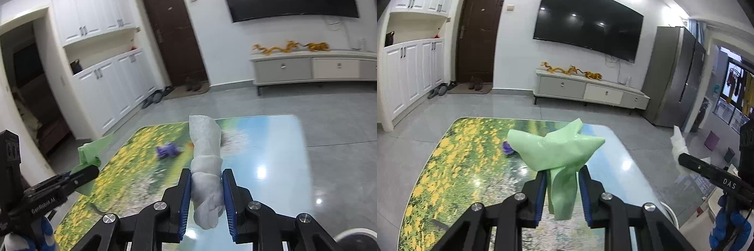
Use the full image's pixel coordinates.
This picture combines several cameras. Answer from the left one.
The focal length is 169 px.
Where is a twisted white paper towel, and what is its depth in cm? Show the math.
Position in the image: (207, 165)
Edges: (191, 172), (221, 171)
Span in pixels = sqrt((221 - 191)^2 + (172 - 171)^2) = 30 px
Actual span ≈ 2.2 cm
Distance = focal length * actual span / span in pixels = 169 * 2.2 / 30 = 12.4 cm
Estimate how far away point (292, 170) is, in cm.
28.9
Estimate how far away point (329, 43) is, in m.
1.338
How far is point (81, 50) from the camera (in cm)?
161.0
